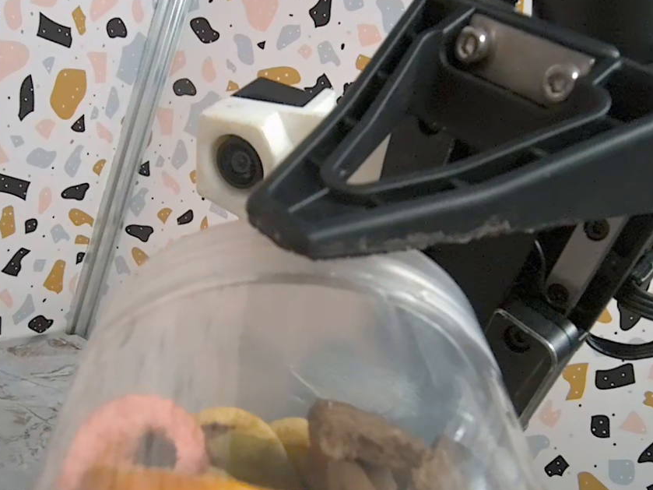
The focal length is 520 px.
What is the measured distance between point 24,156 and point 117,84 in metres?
0.17

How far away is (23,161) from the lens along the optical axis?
2.148 ft

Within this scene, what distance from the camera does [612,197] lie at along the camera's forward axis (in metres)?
0.11

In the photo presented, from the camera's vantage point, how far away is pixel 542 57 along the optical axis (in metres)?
0.12

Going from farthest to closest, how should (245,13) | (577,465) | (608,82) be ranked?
(245,13), (577,465), (608,82)

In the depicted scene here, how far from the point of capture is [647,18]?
17.2 cm

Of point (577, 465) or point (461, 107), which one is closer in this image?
point (461, 107)

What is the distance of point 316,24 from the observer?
749mm

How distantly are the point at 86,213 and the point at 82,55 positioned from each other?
0.21m

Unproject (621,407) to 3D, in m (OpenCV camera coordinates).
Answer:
(0.352, 0.188, 0.638)

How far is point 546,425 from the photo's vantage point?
656mm

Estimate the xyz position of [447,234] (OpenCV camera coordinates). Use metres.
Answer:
(0.020, -0.001, 0.092)

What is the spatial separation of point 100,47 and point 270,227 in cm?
73.1

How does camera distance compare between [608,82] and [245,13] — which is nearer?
[608,82]

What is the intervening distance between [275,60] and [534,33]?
26.80 inches

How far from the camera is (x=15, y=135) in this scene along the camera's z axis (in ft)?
2.08

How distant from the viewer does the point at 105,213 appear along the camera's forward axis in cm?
80.8

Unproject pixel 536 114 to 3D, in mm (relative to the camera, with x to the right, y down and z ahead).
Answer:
(44, -25, 119)

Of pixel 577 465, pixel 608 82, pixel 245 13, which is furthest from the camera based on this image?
pixel 245 13

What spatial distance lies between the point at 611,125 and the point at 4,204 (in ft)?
2.33

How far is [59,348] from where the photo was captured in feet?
2.33

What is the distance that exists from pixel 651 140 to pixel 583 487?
0.67 m
